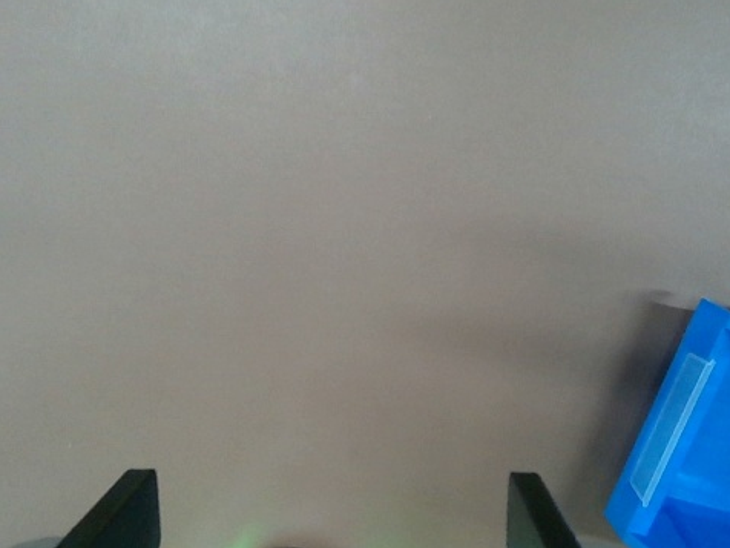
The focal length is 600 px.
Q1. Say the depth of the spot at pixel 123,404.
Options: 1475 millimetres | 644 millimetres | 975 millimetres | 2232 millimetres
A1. 644 millimetres

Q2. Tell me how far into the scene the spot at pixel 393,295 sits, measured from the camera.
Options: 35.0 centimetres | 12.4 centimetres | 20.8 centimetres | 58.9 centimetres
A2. 58.9 centimetres

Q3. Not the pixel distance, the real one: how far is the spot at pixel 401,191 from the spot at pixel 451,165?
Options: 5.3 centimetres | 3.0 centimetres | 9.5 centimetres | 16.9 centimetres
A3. 5.3 centimetres

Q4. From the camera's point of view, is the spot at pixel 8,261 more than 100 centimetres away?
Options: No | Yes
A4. No

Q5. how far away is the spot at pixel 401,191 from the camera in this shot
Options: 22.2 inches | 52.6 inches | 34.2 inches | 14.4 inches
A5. 22.2 inches

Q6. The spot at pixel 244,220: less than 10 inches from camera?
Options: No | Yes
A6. No

